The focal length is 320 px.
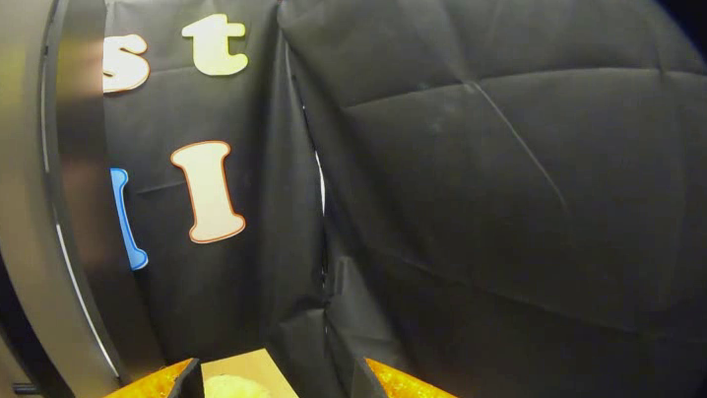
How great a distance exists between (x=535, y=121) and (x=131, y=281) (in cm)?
72.1

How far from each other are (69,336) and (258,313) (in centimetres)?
71.5

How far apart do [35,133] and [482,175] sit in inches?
22.54

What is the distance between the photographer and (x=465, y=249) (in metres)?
0.521

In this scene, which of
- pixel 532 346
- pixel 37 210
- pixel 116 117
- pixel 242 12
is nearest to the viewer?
pixel 37 210

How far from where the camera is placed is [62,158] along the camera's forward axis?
22.2 centimetres

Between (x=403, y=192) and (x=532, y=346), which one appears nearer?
(x=532, y=346)

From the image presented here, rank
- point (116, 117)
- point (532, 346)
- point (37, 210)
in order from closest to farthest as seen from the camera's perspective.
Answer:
point (37, 210), point (532, 346), point (116, 117)

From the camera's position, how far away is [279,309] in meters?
0.883

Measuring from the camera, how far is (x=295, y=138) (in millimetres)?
908

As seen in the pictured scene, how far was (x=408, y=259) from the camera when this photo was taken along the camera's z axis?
2.210 feet

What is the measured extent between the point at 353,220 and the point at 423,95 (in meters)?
0.427

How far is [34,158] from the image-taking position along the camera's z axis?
18.5cm

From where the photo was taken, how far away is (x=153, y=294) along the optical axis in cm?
65.1

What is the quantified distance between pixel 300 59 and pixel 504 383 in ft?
3.338

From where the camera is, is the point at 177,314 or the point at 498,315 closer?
the point at 498,315

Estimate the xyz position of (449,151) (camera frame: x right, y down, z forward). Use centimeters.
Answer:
(16.2, -9.1, 50.9)

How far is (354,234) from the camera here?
0.849 m

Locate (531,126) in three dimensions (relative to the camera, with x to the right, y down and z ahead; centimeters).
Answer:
(25.1, -11.7, 38.1)

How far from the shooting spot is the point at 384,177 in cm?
67.1

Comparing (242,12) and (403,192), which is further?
(242,12)

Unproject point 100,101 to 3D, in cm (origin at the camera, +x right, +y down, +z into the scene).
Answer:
(-44.6, -22.7, 42.6)

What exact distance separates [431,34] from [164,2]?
2.691 feet
